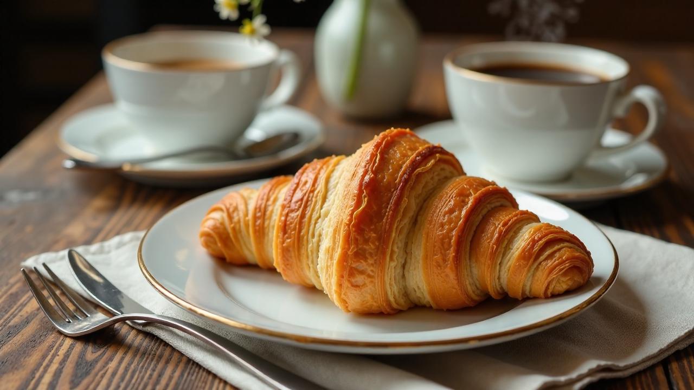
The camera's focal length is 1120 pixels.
<question>From where this photo was taken, how far away is the spoon handle at (139, 160)? [centimetres] Answer in a sentence.</question>
<answer>In this image, the depth of the spoon handle at (139, 160) is roughly 61 cm.</answer>
<question>depth of the white coffee cup at (541, 108)
[centimetres] Answer in a sentence.</question>
<answer>The white coffee cup at (541, 108) is at a depth of 58 cm.</answer>
<question>The spot at pixel (354, 7) vs the croissant at (396, 232): is the first one nearer the camera? (Y/N)</question>
<answer>N.</answer>
<question>does the white ceramic plate at (336, 326) exceed 80 cm in distance from the camera
(Y/N)</question>
<answer>N.</answer>
